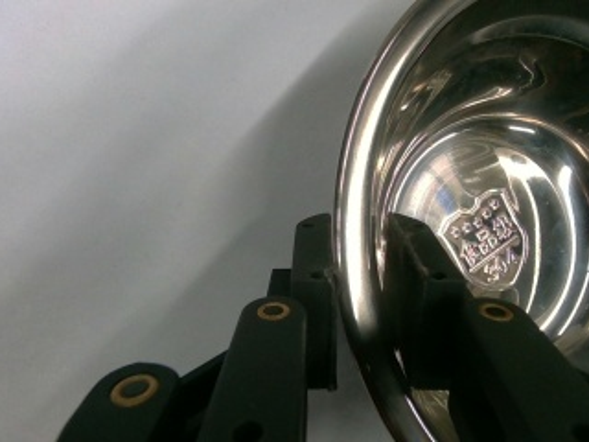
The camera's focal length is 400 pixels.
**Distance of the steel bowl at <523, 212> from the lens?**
about 11.1 cm

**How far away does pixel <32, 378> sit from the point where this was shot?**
about 10.2 cm

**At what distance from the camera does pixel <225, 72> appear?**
about 11.6 cm

